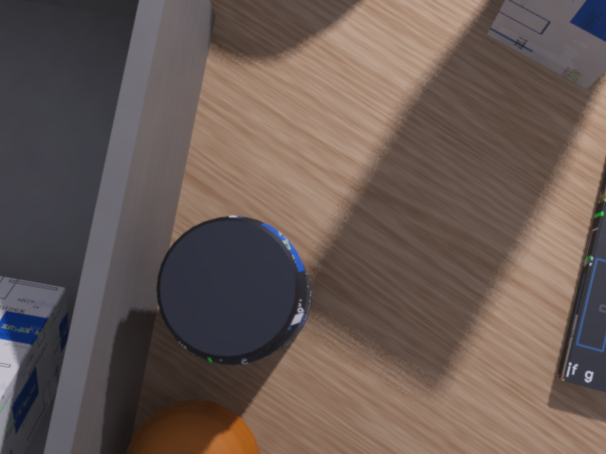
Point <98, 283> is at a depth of 381 mm.
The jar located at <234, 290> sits 388 mm from the camera.
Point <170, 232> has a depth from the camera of 500 mm.
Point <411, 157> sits 505 mm from the camera.
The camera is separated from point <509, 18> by 474 mm.
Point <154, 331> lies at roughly 498 mm from the camera.
